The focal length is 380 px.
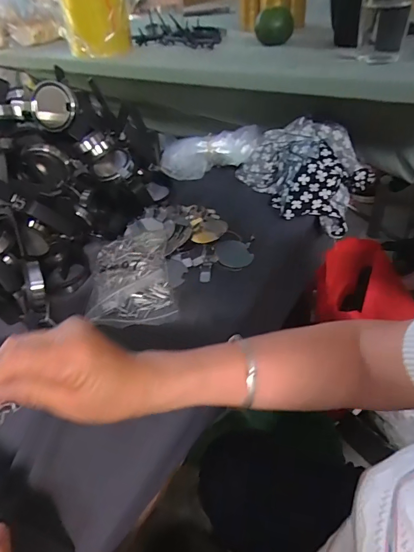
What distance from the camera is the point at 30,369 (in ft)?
0.812

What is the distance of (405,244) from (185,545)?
2.644 ft

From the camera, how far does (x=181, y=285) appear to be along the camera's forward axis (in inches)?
20.01

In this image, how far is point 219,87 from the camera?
660 mm

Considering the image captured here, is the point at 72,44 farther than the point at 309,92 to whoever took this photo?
Yes

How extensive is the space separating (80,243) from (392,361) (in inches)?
17.53

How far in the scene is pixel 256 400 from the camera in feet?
1.094

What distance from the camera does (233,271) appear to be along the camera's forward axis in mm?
523

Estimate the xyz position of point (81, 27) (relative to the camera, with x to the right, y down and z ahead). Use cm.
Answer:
(-24.6, -48.8, 75.0)

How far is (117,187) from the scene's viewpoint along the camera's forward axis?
1.967 feet

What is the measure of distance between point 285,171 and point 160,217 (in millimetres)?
229

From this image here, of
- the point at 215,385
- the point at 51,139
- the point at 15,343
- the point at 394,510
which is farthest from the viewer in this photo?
the point at 51,139

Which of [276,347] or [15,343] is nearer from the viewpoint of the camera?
[15,343]

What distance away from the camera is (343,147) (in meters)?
0.645

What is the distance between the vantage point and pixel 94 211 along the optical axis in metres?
0.626

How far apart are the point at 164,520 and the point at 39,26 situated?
1.145 m

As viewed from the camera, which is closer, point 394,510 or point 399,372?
point 394,510

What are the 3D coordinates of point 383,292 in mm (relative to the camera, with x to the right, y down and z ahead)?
(355, 33, 768)

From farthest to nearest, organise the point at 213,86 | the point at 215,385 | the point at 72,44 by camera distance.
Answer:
the point at 72,44 > the point at 213,86 > the point at 215,385

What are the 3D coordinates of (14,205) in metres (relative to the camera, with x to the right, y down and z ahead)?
(-0.260, -0.096, 0.517)

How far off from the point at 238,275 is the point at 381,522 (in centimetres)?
32.8

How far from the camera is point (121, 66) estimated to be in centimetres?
74.9
